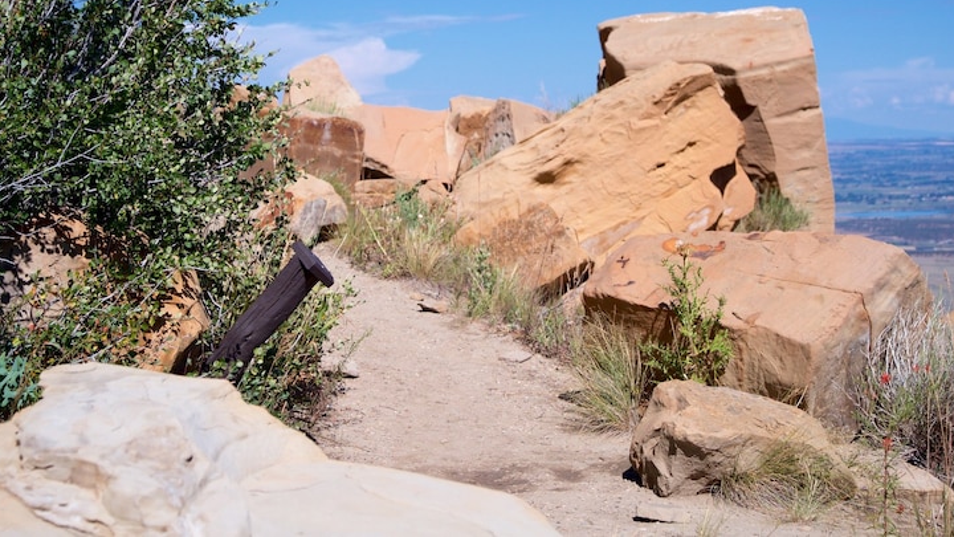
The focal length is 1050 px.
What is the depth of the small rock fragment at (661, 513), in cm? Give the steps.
Edge pixels: (634, 512), (690, 515)
Actual span ≈ 28.6 cm
Span in the image = sqrt((690 - 634)^2 + (515 - 512)^2) = 56 px
Depth = focal length * actual span / span in the image = 1050 * 28.6 / 56 = 536.2 cm
